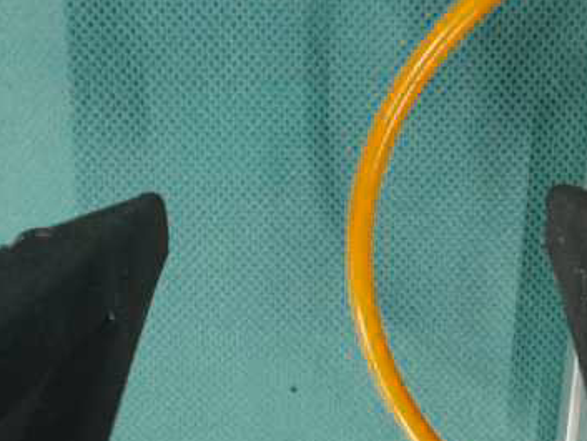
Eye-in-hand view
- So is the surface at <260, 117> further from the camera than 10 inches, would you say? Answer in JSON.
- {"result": false}
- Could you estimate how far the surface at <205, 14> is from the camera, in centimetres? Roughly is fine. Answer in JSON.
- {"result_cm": 18}
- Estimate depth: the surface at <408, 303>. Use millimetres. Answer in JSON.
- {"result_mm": 200}
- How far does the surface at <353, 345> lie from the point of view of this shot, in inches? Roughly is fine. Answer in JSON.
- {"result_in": 8}
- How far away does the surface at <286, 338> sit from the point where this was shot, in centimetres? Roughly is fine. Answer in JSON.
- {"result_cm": 20}
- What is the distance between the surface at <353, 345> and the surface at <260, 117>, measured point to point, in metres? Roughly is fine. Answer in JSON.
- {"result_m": 0.05}
